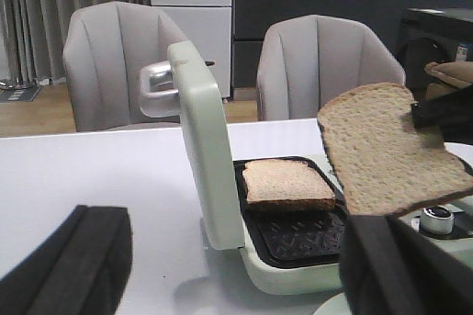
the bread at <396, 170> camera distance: 393 mm.
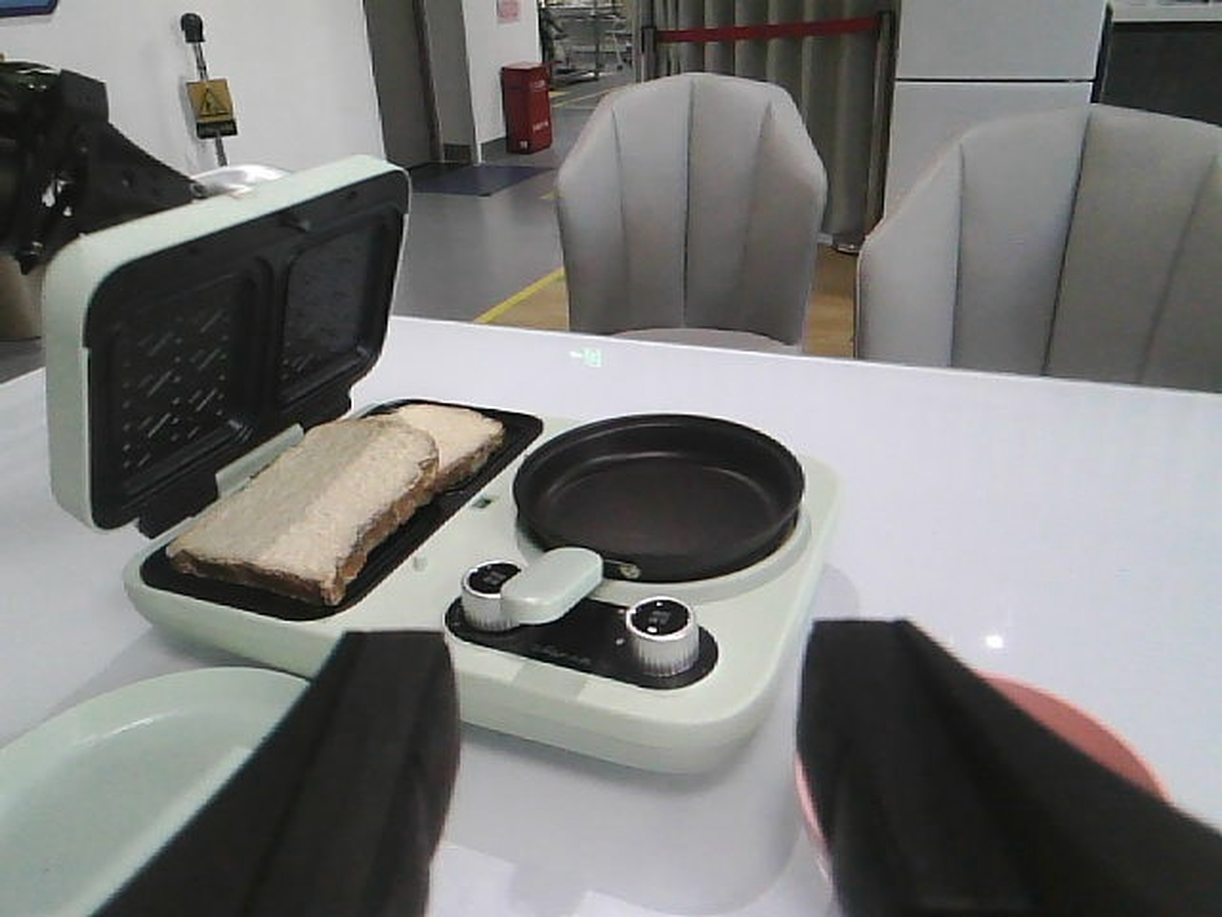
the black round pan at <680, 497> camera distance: 552 mm.
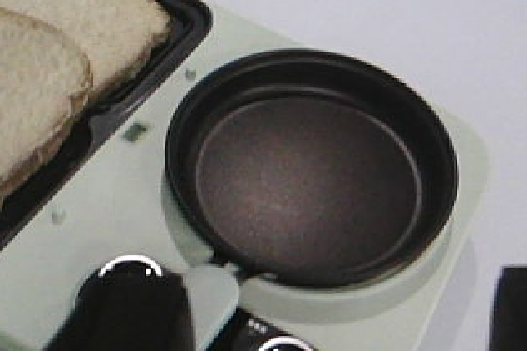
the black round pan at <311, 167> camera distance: 477 mm.
